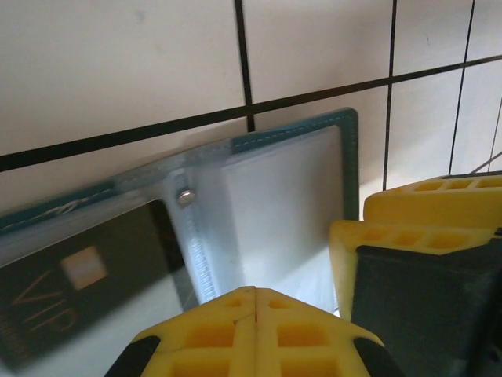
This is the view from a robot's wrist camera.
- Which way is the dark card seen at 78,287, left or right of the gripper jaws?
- Left.
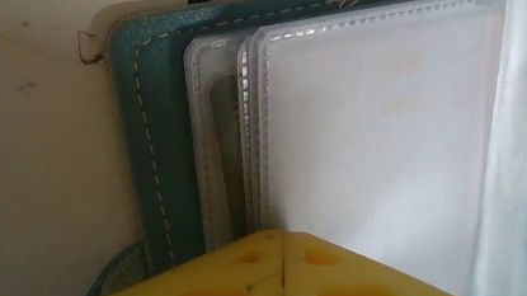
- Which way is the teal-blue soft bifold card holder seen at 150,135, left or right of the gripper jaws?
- Left.
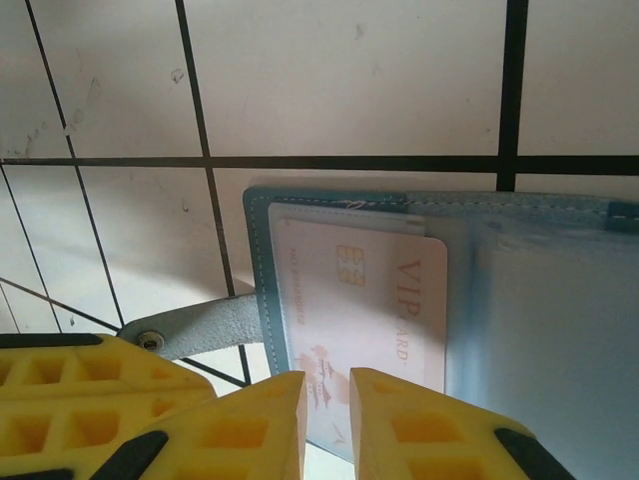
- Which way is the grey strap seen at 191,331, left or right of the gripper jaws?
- Left.
